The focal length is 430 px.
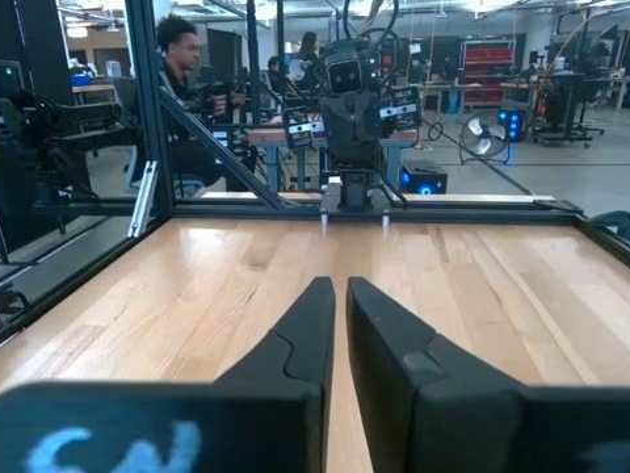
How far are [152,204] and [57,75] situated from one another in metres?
2.783

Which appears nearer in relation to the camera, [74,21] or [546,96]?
[74,21]

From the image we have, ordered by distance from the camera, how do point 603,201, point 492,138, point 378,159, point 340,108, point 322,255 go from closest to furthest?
point 340,108 < point 322,255 < point 378,159 < point 603,201 < point 492,138

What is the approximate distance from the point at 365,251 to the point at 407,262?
67 mm

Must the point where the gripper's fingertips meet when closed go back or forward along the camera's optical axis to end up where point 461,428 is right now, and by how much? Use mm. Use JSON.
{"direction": "back", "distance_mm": 61}

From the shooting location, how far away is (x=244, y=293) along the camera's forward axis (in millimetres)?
524

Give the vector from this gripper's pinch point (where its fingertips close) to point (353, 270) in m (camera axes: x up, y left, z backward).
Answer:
(-0.026, -0.047, -0.475)

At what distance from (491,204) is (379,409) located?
79.0cm

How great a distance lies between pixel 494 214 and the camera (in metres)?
0.754

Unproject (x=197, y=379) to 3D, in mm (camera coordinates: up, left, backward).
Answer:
(-126, 104, -371)

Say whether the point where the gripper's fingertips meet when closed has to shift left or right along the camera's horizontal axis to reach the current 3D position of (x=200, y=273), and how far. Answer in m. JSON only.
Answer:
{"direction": "left", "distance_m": 0.163}

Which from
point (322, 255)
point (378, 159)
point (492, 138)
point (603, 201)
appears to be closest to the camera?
point (322, 255)

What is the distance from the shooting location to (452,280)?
55.3cm

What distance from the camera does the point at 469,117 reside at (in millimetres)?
4296

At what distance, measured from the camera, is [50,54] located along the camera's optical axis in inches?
110.36

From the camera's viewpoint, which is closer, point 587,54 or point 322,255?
point 322,255

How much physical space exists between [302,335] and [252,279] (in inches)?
19.39

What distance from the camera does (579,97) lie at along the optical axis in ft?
14.367

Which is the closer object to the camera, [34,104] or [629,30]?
[34,104]

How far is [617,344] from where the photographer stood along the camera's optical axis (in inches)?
16.67

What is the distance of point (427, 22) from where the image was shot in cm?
413.4

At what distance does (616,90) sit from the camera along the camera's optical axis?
444.0 centimetres

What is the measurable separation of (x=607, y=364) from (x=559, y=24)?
190.73 inches

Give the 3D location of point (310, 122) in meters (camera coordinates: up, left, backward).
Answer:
(0.157, 0.007, -0.595)

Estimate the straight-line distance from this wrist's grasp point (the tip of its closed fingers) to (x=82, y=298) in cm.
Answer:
50.3

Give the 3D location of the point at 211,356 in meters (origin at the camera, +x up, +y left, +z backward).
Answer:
(-0.115, 0.099, -0.402)

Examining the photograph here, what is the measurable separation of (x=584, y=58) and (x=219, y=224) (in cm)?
487.8
